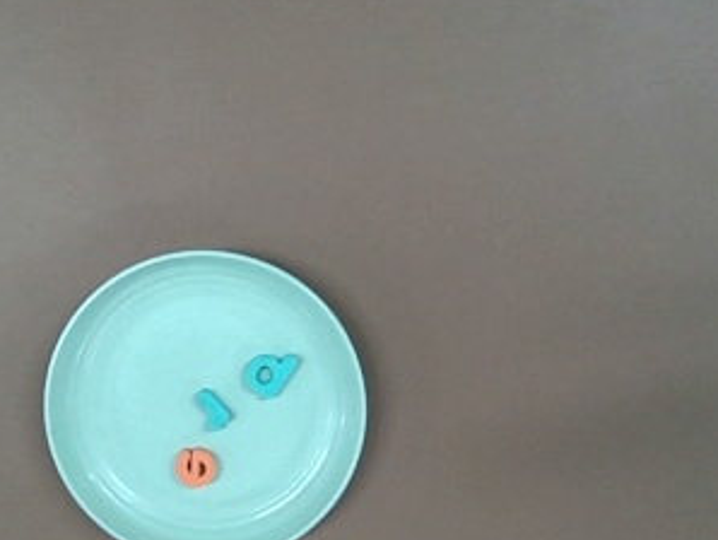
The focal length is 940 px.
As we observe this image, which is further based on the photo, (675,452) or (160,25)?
(675,452)

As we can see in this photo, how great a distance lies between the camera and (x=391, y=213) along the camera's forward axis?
58.5 centimetres

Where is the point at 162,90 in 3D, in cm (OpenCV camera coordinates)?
(-12.1, -11.0, 57.1)

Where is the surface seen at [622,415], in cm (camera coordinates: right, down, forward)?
(16.5, 9.3, 60.4)

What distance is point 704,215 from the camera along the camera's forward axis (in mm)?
597

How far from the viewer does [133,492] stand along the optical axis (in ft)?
1.907

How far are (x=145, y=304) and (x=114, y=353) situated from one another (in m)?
0.037

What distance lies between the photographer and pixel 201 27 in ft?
1.868

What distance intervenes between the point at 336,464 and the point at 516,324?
14.3 cm

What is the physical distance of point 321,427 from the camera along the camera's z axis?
1.916 ft

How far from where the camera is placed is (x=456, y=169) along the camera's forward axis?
0.586 m

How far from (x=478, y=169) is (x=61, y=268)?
0.267 m

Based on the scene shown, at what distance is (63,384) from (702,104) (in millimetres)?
425

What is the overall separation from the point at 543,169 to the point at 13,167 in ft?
1.077

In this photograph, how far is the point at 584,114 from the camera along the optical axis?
58.8 cm

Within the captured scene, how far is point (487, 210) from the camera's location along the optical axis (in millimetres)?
589

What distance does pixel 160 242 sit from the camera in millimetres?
578

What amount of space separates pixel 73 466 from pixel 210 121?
0.761 ft

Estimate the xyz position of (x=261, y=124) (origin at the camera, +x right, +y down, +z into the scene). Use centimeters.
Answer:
(-6.1, -8.9, 57.6)
